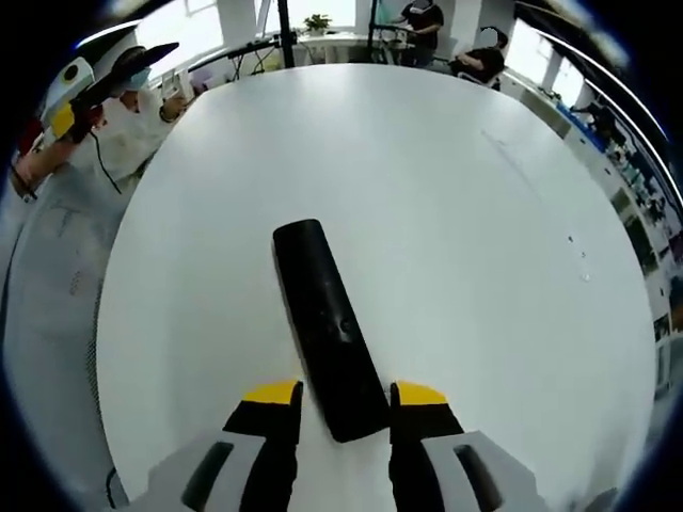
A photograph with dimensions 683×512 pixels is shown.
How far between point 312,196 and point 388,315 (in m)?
0.124

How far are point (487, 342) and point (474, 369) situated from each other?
24 mm

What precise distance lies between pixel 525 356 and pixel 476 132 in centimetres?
34.5

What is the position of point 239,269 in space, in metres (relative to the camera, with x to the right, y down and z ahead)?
(-0.082, -0.004, 0.165)

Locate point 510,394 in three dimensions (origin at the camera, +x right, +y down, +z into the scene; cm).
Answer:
(13.2, 9.5, 12.2)

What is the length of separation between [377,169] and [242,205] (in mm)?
140

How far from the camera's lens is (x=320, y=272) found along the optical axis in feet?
0.471

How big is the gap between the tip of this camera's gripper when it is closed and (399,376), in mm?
29

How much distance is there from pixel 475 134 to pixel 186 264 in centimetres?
43.1

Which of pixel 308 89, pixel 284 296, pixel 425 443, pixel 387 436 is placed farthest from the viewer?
pixel 308 89

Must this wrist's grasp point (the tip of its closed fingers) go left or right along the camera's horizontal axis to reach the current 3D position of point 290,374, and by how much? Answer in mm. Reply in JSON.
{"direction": "left", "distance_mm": 46}

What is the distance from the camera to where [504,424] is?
11.2 cm

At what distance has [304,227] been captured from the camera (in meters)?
0.162

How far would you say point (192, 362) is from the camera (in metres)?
0.133

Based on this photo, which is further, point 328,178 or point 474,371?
point 328,178

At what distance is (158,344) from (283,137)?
271 millimetres

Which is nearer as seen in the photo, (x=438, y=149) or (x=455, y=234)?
(x=455, y=234)

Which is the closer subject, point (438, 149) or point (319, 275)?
point (319, 275)

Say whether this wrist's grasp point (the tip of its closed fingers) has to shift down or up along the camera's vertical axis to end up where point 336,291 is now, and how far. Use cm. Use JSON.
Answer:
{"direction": "up", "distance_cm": 4.4}

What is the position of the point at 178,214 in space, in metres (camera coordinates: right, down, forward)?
(-0.180, -0.065, 0.192)

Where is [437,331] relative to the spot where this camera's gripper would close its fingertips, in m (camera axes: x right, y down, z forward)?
(0.055, -0.015, 0.019)

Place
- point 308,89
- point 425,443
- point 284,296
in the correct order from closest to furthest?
point 425,443
point 284,296
point 308,89

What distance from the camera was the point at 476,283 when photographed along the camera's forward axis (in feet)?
0.530

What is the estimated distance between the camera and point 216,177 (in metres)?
0.213

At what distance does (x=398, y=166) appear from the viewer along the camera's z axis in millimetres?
217

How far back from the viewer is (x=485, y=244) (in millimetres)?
178

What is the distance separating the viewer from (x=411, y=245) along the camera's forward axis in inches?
6.89
